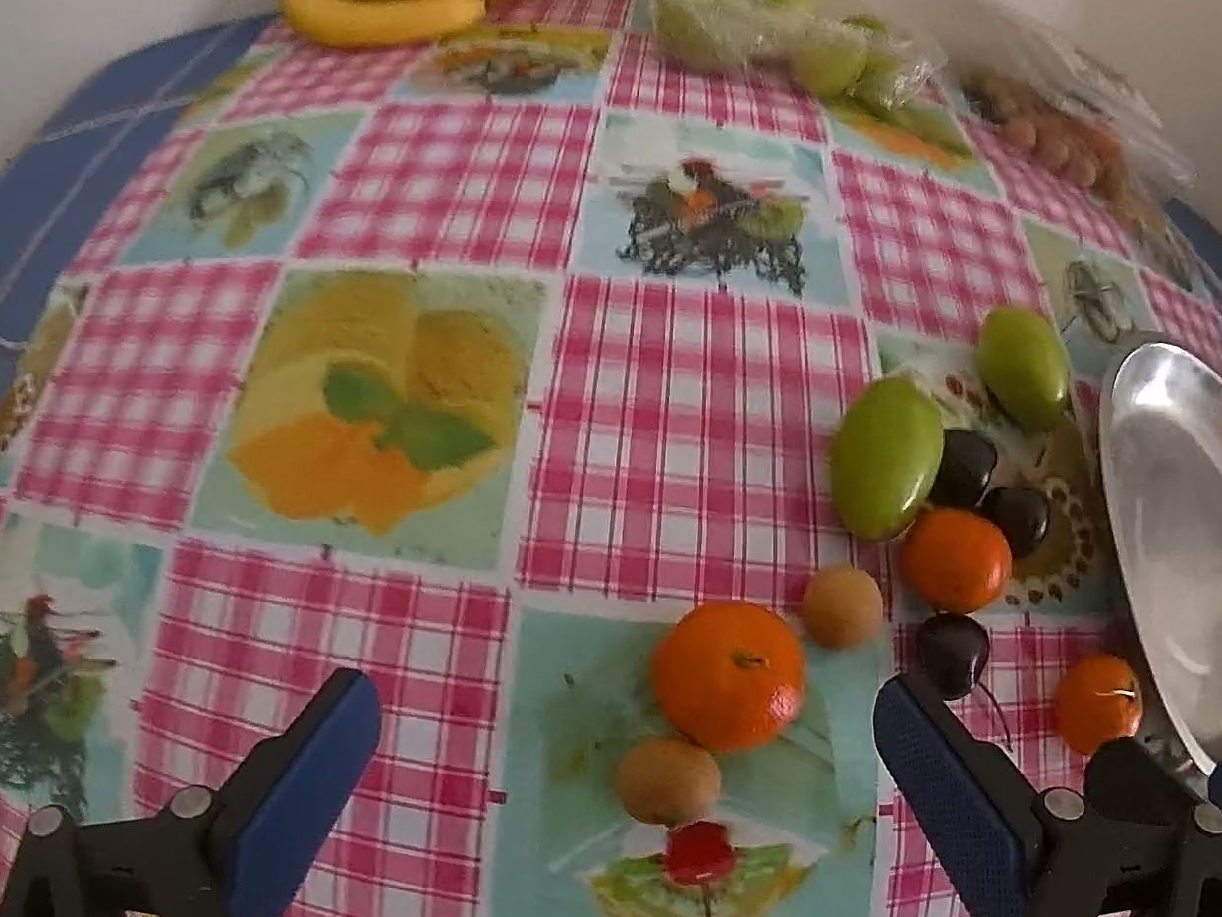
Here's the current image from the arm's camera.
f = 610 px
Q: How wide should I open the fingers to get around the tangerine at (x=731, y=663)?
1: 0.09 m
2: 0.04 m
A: 2
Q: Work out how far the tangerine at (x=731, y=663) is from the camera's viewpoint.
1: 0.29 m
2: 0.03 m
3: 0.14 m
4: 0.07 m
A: 3
